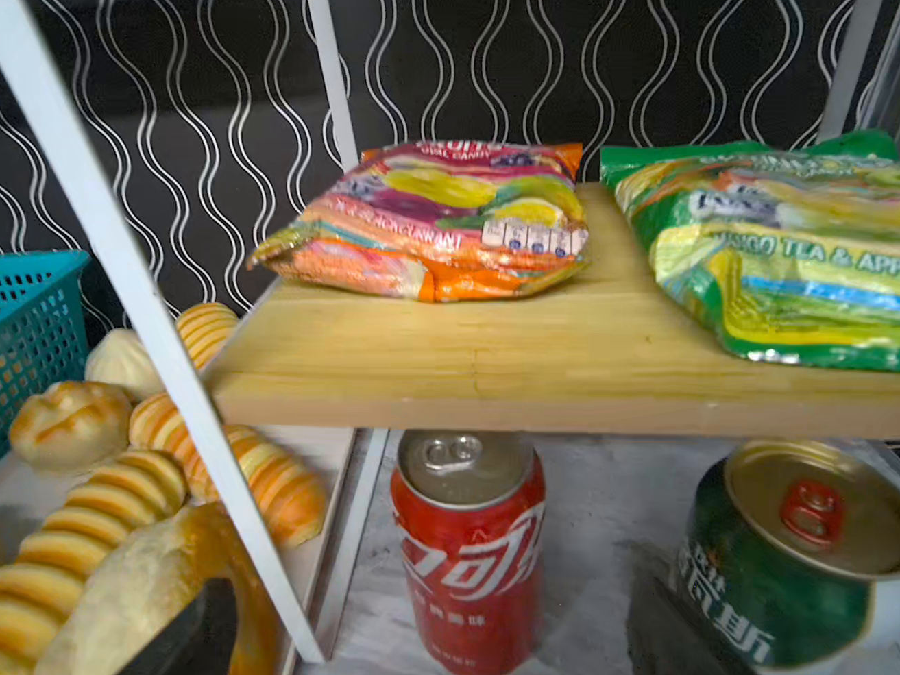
If pixel rows were numbered from the bottom of the photo upward, which of the white rack leg located at (x=140, y=298) or the green can located at (x=796, y=553) would sit on a higher-numbered row?
The white rack leg
If the red can located at (x=467, y=553) and the green can located at (x=796, y=553) were accidentally swapped, on which side of the red can located at (x=467, y=553) would the green can located at (x=796, y=553) then be, left or right?
Left
Suppose the photo is turned upside down. Does the orange-red packet located at (x=433, y=226) end up nearer the top than the green can located at (x=796, y=553)?
No
Reading the picture like a line of English text, which of the green can located at (x=796, y=553) or the white rack leg located at (x=140, y=298) would you reach last?
The green can
Assuming the lens faces north, is the white rack leg located at (x=140, y=298) west or east of the orange-red packet located at (x=433, y=226)?
West
Which half of the photo would you search to find the green packet located at (x=866, y=262), right or left?
Right
